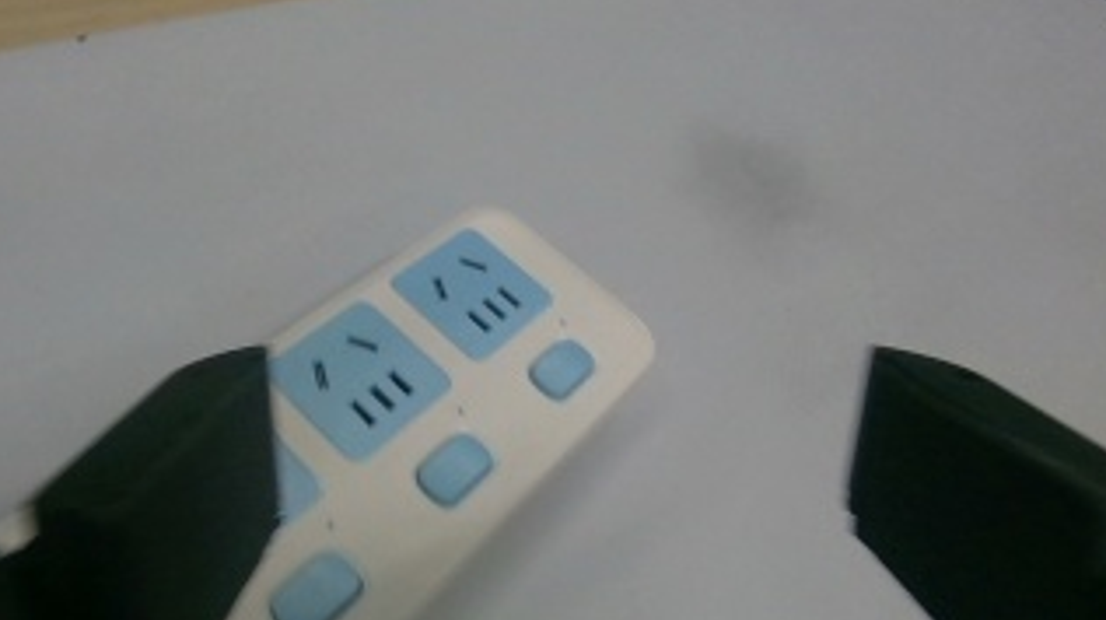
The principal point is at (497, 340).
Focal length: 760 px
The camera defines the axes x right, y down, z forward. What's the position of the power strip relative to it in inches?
[-0.4, 0.3, 7.7]
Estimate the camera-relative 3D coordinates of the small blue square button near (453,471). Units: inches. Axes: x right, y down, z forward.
[-0.4, 1.2, 7.0]
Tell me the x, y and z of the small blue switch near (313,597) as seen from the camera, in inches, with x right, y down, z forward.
[-1.5, 2.1, 6.1]
